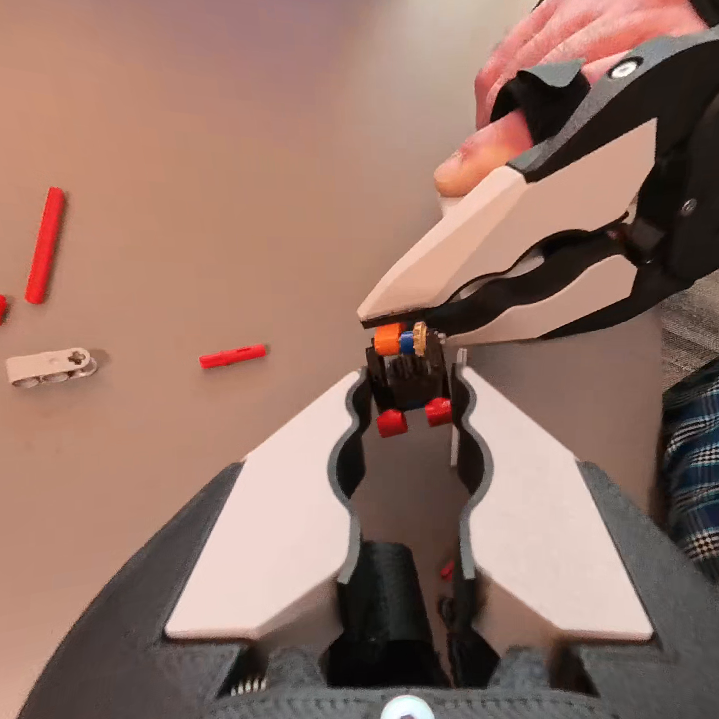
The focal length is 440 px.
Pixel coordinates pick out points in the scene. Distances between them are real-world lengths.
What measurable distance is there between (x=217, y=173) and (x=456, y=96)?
15.4cm

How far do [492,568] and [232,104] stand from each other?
0.780 ft

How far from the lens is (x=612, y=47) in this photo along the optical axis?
0.504 feet

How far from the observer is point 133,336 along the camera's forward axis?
175 millimetres

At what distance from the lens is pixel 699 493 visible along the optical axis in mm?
163

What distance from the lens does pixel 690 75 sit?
0.397 ft

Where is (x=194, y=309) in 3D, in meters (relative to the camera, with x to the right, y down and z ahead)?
(-0.062, -0.017, 0.185)

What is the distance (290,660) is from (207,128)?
0.226 m

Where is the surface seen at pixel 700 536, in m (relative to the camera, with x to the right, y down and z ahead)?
(0.135, 0.070, 0.152)

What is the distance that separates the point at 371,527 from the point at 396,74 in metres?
0.248

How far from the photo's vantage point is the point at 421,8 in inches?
11.98

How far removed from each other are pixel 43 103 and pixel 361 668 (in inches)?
9.42

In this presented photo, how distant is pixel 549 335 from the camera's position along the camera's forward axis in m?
0.168

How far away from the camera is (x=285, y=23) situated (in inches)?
10.49

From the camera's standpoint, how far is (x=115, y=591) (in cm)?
6.8

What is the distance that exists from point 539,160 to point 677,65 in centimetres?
4.0

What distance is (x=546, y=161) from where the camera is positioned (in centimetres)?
12.6

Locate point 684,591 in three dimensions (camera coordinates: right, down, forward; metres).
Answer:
(0.049, 0.035, 0.058)
